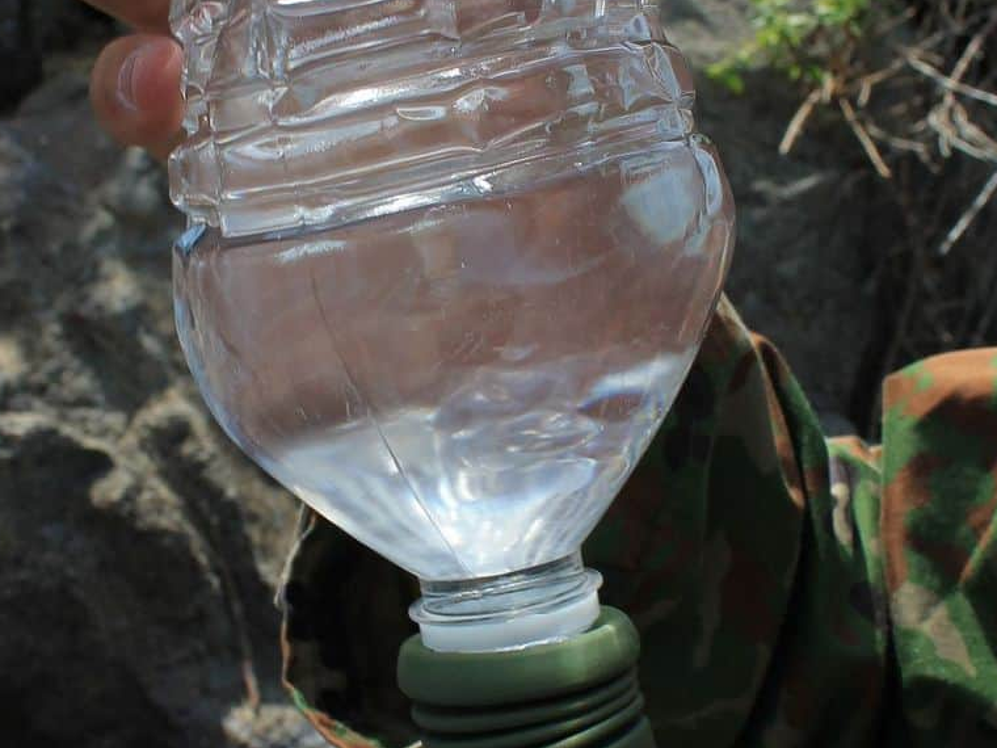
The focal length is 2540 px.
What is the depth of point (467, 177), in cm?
45.3
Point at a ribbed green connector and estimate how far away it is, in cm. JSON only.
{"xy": [534, 734], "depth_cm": 41.6}
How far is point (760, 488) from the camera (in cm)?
58.1
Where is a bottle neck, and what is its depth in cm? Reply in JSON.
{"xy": [509, 608], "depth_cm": 42.8}
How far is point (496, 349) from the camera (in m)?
0.450
